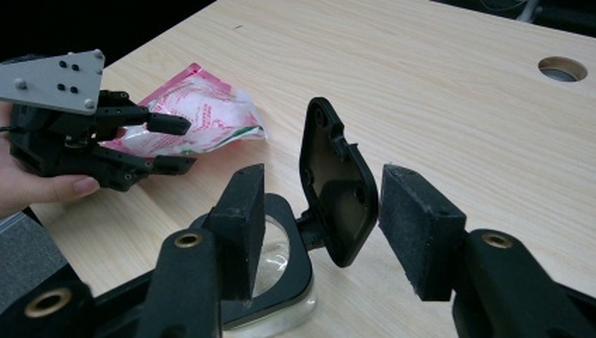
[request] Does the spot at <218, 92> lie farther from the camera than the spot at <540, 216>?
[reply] yes
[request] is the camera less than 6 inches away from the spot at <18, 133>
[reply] no
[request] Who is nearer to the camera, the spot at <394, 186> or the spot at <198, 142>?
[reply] the spot at <394, 186>
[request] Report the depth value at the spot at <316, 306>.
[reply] roughly 9.6 inches
